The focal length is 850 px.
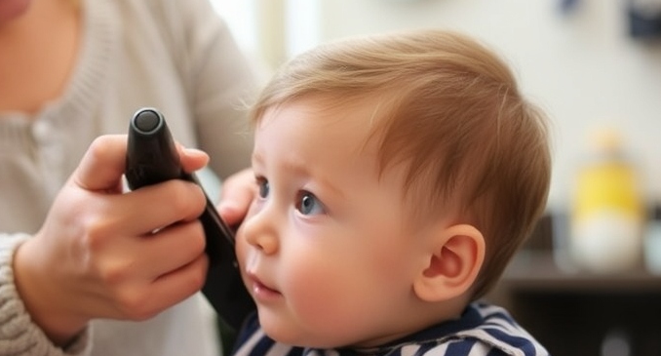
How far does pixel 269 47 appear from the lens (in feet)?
6.89

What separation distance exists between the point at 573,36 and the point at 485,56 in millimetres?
1331

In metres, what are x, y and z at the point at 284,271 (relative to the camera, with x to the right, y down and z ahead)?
(-0.03, 0.07, 0.62)

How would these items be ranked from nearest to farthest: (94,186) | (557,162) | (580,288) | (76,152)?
(94,186) < (76,152) < (580,288) < (557,162)

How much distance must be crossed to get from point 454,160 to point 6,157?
0.44m

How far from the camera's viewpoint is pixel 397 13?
2.14 metres

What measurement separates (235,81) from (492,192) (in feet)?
1.24

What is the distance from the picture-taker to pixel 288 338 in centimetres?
64

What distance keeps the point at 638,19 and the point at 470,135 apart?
4.33 feet

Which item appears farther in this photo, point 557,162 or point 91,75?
point 557,162

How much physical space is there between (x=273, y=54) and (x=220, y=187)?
4.25ft

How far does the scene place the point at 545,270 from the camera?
170 centimetres

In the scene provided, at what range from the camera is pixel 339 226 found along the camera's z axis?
614 millimetres

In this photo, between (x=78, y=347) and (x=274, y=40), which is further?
(x=274, y=40)

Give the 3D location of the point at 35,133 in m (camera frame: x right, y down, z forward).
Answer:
(-0.28, -0.04, 0.81)

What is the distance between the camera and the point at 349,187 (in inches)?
24.0

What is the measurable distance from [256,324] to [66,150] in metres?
0.25

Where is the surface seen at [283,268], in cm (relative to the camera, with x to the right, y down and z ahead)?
(-3, 7, 62)

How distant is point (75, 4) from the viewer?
901 millimetres

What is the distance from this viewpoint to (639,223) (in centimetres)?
165

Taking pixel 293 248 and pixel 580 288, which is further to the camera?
pixel 580 288

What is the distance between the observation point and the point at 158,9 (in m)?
0.93

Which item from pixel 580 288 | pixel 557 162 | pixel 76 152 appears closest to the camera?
pixel 76 152
